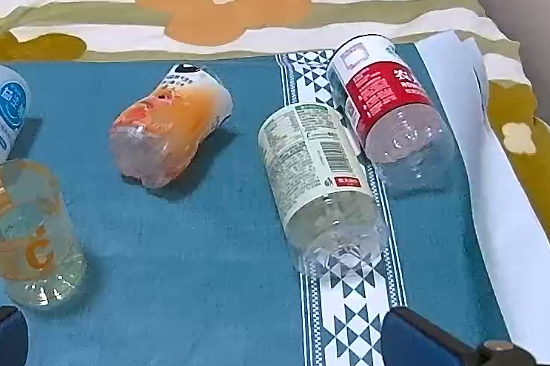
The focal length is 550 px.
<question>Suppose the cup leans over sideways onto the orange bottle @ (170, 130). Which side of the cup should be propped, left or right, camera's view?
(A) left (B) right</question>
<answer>B</answer>
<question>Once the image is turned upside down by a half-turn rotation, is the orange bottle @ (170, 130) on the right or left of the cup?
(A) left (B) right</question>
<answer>A</answer>
